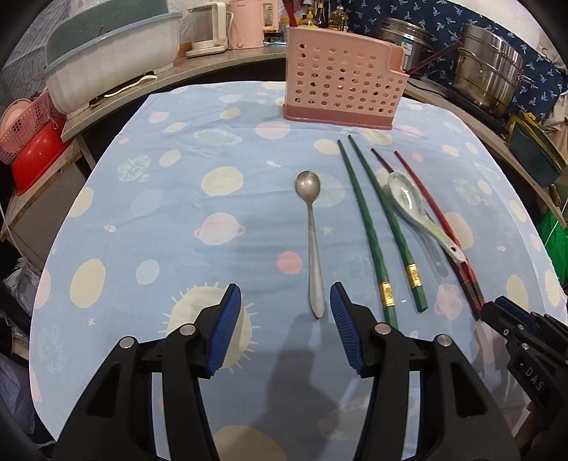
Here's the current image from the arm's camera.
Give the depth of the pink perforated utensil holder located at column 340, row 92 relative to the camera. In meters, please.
0.258m
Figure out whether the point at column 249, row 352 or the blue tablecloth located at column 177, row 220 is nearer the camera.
the point at column 249, row 352
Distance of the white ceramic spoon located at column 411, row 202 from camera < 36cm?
yes
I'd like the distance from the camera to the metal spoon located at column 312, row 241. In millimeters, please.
177mm
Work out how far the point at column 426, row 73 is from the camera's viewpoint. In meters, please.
0.757m
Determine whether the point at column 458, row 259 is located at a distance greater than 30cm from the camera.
no
